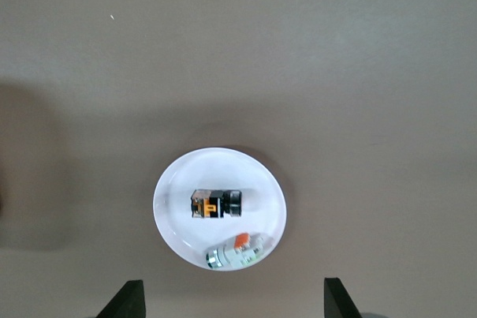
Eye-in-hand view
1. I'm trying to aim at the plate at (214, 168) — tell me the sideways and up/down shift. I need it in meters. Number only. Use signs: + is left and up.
(+0.040, +0.037)
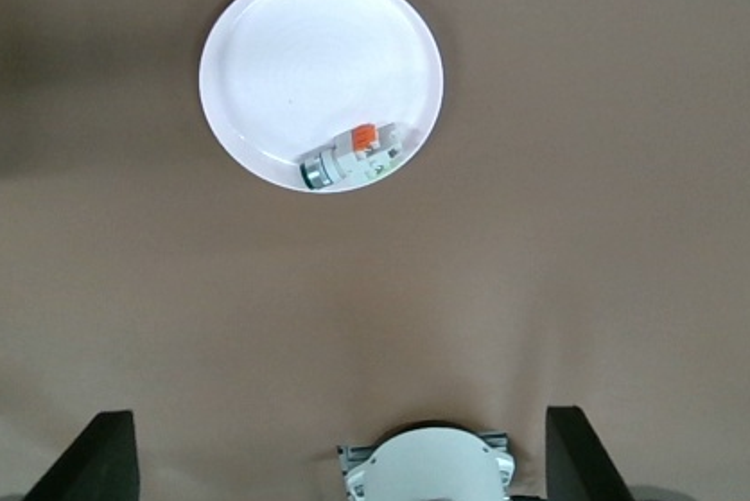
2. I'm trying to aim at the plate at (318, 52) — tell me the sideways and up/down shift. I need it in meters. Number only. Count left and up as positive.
(+0.038, +0.104)
